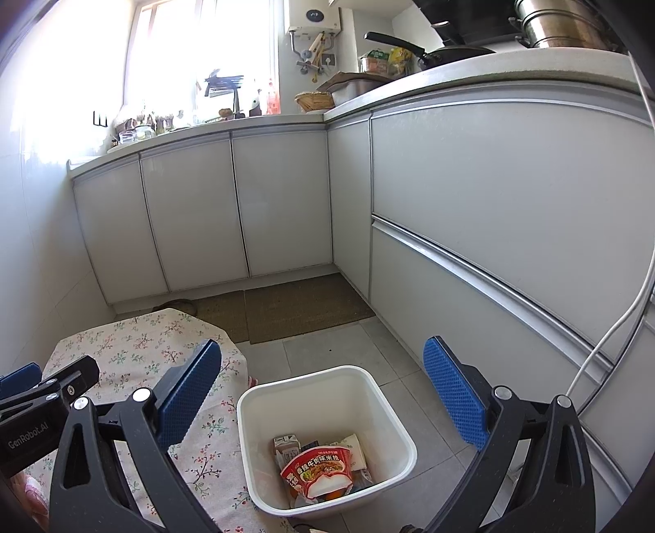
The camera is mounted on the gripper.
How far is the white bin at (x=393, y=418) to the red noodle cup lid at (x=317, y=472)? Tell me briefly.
About 7.2 inches.
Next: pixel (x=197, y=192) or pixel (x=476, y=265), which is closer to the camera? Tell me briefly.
It's pixel (x=476, y=265).
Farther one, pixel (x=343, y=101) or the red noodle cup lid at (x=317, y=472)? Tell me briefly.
Pixel (x=343, y=101).
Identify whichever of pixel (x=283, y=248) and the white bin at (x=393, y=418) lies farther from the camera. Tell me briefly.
Pixel (x=283, y=248) is the farther one.
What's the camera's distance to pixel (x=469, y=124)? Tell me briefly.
About 12.7 inches from the camera.
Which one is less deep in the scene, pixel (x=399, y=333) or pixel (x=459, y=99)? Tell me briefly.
The closer one is pixel (x=459, y=99).
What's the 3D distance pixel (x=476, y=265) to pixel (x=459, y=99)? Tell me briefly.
About 11.9 inches apart.
